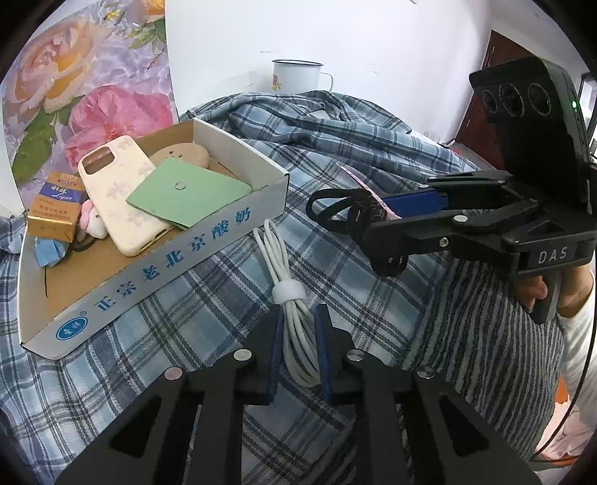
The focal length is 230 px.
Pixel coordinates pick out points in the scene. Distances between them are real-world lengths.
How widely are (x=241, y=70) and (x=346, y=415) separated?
0.581m

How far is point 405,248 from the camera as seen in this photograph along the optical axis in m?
0.103

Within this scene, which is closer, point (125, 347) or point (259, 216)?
point (125, 347)

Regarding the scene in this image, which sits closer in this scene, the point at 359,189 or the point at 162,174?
the point at 359,189

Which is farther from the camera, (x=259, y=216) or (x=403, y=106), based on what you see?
(x=403, y=106)

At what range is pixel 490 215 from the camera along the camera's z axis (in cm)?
7.7

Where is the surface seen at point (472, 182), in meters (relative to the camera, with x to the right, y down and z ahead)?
(0.123, -0.049, 0.122)

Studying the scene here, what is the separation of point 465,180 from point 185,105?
0.479 m

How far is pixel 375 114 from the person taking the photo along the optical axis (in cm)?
35.4

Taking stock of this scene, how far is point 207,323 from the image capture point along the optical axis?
0.130 m

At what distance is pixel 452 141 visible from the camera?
2.446m

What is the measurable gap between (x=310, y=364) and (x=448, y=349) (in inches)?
3.68

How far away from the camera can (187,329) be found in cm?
12.5

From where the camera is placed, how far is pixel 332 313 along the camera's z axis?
5.61 inches

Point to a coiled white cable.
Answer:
(291, 296)

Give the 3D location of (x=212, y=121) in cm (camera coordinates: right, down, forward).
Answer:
(-11.8, -17.9, 26.2)

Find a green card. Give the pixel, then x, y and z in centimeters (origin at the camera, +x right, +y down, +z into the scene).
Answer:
[187,190], at (-9.3, -5.1, 17.0)

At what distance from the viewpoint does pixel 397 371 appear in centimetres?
7.0

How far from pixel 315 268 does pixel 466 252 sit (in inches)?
4.04

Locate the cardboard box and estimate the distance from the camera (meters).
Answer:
[157, 269], 0.122 meters

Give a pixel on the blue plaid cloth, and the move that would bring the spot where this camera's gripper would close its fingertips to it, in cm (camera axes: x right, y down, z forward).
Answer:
(194, 299), offset (-6.9, -0.4, 0.8)

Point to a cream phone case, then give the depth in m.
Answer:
(119,194), 0.150 m
